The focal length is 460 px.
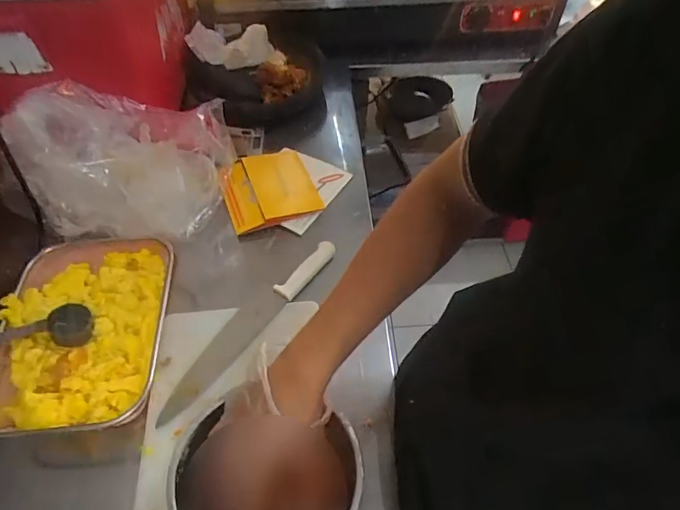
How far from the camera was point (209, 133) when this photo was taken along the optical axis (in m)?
0.76

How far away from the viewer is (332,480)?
1.710 feet

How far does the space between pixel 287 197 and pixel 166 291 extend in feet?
0.83

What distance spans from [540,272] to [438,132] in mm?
1435

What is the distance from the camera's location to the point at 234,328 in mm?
658

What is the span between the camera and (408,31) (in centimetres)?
127.1

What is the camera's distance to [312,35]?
1.07 m

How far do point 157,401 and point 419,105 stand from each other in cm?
138.0

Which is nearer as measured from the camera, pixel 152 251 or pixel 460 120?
pixel 152 251

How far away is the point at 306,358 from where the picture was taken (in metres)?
0.44

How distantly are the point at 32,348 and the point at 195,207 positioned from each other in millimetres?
298

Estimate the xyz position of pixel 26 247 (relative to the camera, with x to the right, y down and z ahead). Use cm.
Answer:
(-51.8, -1.2, 77.1)

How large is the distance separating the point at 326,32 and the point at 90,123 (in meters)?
0.61

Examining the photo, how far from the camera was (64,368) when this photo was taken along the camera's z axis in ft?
1.95

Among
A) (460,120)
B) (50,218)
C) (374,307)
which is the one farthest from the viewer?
(460,120)

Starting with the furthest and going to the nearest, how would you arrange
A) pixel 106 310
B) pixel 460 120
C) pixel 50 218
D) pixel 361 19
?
pixel 460 120
pixel 361 19
pixel 50 218
pixel 106 310

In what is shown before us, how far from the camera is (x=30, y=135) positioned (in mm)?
622

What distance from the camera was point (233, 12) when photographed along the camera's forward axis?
3.272 feet

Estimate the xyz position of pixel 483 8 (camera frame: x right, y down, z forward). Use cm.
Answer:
(34.8, -59.7, 112.4)

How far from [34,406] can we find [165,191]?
1.078 ft

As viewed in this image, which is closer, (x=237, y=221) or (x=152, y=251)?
(x=152, y=251)

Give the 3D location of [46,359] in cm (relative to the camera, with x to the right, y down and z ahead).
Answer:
(-37.7, 13.5, 59.7)

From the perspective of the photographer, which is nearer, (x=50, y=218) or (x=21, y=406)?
(x=21, y=406)
